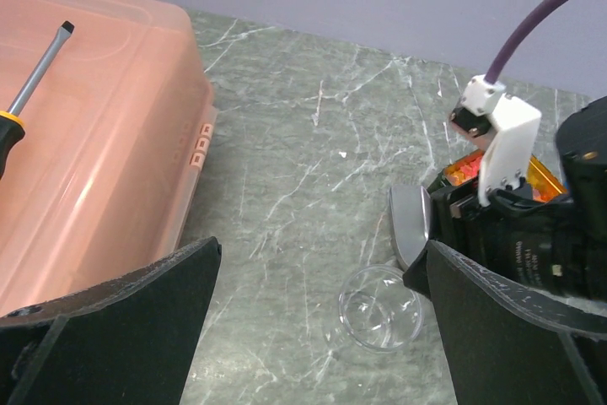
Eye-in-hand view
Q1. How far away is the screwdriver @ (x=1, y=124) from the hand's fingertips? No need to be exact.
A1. 22 centimeters.

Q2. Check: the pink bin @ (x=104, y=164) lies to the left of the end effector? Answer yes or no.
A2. Yes.

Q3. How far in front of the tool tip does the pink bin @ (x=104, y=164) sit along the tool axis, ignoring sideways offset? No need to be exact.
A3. 10 centimeters.

